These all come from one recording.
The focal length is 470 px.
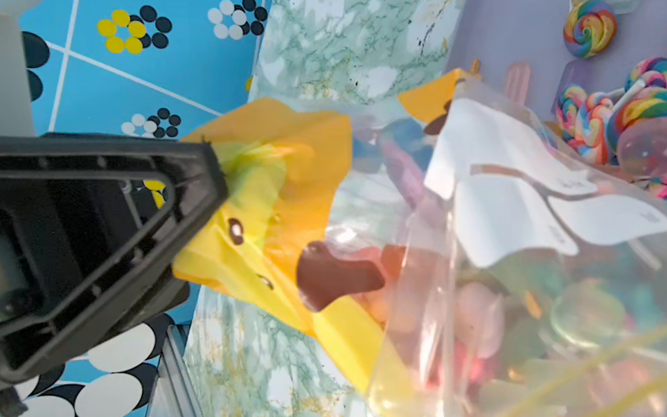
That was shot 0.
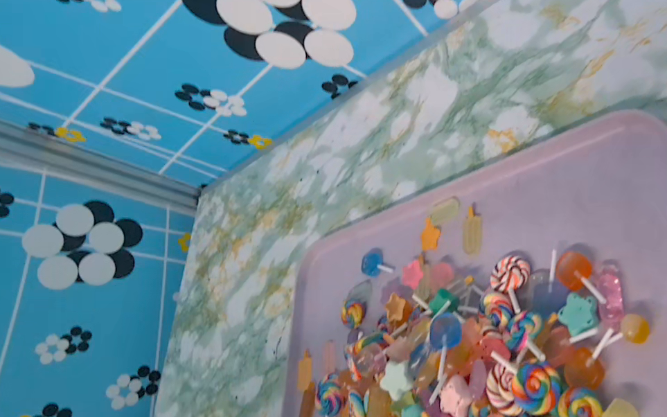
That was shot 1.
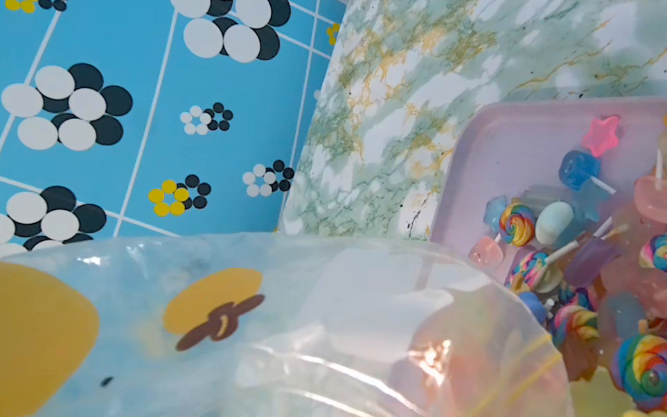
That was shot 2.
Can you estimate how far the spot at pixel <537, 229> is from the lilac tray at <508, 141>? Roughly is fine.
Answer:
Best guess: 78 millimetres.
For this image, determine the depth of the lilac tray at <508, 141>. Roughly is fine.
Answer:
Around 290 millimetres.
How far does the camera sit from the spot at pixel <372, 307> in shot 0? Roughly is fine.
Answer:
127 millimetres.
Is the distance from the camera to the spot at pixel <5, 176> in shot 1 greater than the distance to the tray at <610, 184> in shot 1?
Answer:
Yep.
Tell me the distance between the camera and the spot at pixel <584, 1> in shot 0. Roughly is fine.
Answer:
Its depth is about 204 millimetres.
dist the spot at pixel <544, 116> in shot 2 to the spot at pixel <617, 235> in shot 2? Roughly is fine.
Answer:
Roughly 92 millimetres in a straight line.
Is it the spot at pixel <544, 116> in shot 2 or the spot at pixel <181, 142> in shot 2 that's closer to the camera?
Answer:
It looks like the spot at pixel <544, 116> in shot 2 is nearer.
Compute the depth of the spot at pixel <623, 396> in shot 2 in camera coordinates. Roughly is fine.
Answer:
163 millimetres, roughly.
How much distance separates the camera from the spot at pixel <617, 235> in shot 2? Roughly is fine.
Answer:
202 millimetres.
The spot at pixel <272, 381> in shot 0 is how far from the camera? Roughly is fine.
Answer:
It's about 447 millimetres away.
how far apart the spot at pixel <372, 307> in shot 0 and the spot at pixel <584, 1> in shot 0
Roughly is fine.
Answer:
Best guess: 178 millimetres.
